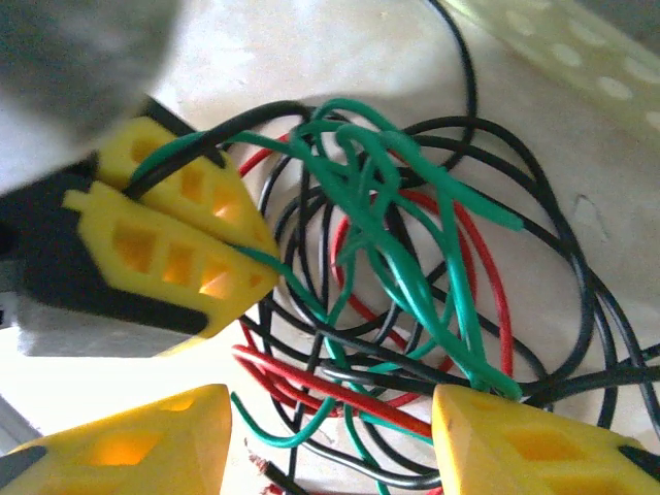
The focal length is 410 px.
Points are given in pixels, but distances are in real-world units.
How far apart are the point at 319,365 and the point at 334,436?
0.108 feet

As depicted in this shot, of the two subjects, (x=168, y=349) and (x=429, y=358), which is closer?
(x=168, y=349)

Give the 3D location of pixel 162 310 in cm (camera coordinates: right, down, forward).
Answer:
(-3.5, 1.2, 8.5)

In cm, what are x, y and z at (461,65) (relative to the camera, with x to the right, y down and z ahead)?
(4.2, -6.0, 12.9)

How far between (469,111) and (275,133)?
0.066 meters

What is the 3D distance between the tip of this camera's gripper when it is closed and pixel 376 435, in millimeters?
65

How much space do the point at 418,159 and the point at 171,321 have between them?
0.062 metres

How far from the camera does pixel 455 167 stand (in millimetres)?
133

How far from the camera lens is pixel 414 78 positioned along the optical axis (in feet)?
0.435

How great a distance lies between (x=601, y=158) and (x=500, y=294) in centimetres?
5.2

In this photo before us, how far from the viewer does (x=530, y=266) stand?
0.431 ft

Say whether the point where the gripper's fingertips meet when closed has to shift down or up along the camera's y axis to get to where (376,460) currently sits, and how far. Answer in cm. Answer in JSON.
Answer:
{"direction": "down", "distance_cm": 4.2}

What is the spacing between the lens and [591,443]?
2.54 inches

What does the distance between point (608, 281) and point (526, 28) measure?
0.082 m

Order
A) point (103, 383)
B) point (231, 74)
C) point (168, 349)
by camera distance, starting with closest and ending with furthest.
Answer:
point (168, 349) → point (231, 74) → point (103, 383)

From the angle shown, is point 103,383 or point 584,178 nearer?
point 584,178

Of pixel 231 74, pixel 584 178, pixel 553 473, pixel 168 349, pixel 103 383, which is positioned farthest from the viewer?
pixel 103 383

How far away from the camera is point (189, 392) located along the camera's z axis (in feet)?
0.281

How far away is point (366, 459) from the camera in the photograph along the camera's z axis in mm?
148

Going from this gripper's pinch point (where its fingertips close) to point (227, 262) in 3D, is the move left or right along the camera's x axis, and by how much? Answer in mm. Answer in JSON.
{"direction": "left", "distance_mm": 27}

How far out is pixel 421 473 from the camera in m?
0.145

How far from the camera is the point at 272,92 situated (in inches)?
5.65

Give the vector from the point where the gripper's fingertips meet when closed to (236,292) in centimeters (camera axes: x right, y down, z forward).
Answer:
(-2.5, -2.5, 1.1)

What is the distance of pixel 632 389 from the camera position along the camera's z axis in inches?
5.07

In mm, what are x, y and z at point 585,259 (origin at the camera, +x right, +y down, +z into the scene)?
(81, 2, 127)

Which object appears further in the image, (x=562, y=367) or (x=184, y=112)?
(x=184, y=112)

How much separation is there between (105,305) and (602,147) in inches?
5.52
